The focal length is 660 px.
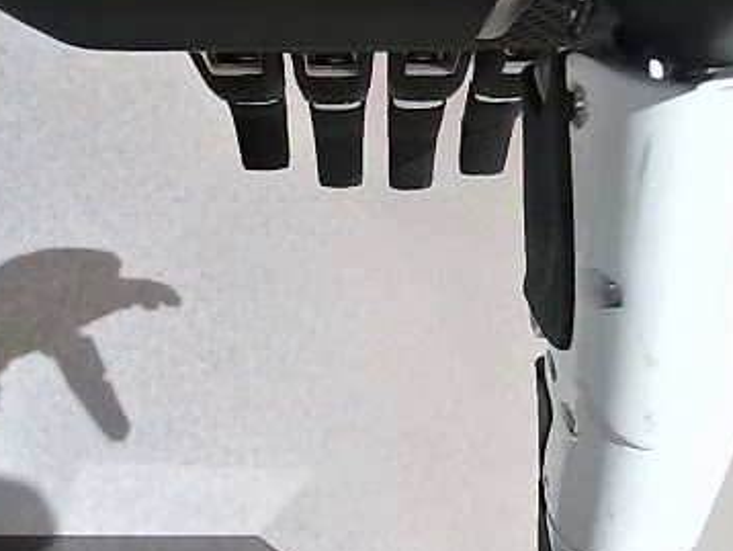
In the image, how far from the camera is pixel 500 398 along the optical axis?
863 mm

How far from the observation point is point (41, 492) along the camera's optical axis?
55.7 cm

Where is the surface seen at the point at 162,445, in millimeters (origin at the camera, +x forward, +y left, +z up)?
(618, 182, -152)

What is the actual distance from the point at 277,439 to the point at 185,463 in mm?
95

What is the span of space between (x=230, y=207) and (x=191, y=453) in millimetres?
251

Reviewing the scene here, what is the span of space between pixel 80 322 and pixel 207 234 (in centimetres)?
15.2

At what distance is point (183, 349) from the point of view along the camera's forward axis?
2.129 ft

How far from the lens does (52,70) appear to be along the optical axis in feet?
2.080

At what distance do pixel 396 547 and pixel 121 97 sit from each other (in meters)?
0.546

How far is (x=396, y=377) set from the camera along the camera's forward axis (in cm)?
78.2

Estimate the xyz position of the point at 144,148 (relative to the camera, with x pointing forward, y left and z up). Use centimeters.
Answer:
(67.3, 22.4, 12.9)

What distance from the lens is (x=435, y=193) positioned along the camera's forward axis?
89.7 cm

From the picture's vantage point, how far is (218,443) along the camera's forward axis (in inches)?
25.45

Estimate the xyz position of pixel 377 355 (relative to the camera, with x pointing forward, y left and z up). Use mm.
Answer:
(776, -14, -91)

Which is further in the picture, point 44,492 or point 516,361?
point 516,361

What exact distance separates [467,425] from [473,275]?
0.197m

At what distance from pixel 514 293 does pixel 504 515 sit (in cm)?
28.6

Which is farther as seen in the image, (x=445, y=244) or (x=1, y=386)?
(x=445, y=244)

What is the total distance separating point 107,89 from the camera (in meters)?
0.663

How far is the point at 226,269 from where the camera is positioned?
696 millimetres

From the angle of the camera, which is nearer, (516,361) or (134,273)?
(134,273)
